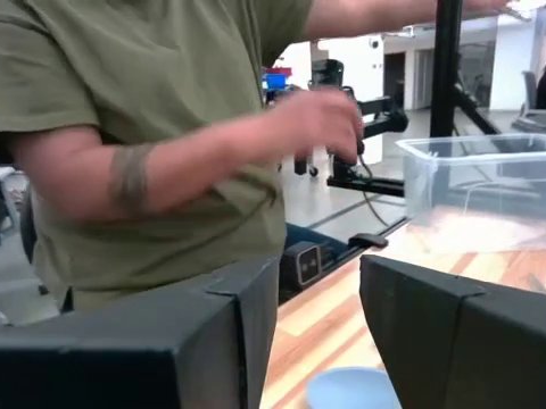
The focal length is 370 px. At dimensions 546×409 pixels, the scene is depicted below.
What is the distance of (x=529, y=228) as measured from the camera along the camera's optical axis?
0.52 meters

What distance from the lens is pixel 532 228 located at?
0.52 meters

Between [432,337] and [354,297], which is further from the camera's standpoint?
[354,297]

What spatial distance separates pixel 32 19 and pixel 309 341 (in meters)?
0.46

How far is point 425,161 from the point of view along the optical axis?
0.51m

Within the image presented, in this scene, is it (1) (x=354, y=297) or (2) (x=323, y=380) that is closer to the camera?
(2) (x=323, y=380)

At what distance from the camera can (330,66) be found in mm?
809

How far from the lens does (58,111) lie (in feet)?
1.37

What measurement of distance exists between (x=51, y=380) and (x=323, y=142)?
0.41 meters

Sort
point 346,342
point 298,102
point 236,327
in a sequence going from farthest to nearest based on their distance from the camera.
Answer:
point 298,102 → point 346,342 → point 236,327

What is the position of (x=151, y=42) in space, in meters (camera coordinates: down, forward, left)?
(-0.207, 0.473, 0.154)

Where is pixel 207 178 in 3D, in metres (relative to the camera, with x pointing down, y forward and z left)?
(-0.029, 0.419, 0.073)

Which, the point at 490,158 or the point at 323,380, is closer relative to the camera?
the point at 323,380

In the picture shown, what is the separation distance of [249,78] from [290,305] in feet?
1.11

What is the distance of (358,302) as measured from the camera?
1.427 ft

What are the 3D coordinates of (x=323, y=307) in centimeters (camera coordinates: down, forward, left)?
(12.2, 43.5, -6.0)

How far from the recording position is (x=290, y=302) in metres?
0.45

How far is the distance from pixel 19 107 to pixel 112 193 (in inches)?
5.30

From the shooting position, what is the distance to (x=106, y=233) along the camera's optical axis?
0.50 m

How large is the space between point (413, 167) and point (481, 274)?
7.32 inches

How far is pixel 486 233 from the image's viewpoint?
1.723 feet

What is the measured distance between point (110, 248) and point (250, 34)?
0.38m

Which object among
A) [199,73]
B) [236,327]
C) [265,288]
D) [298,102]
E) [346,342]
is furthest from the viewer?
[199,73]
